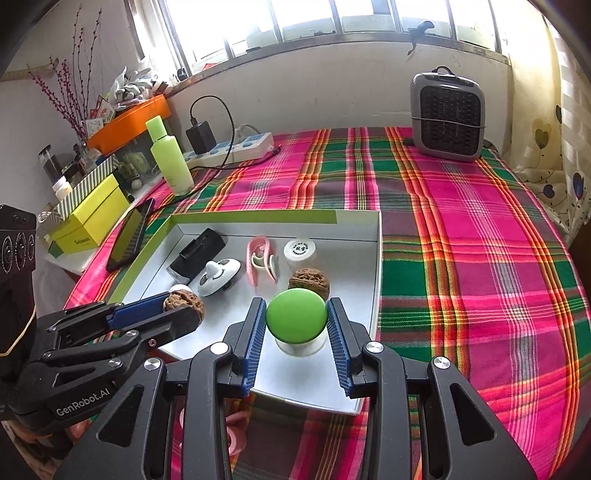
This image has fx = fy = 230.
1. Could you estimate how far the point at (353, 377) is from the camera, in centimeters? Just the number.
6.8
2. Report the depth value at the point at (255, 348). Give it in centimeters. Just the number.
8.6
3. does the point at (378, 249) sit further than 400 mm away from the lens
no
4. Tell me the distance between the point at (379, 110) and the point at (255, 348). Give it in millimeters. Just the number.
550
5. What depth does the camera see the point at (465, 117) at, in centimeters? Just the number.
20.6
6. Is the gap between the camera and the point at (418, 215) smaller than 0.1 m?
no
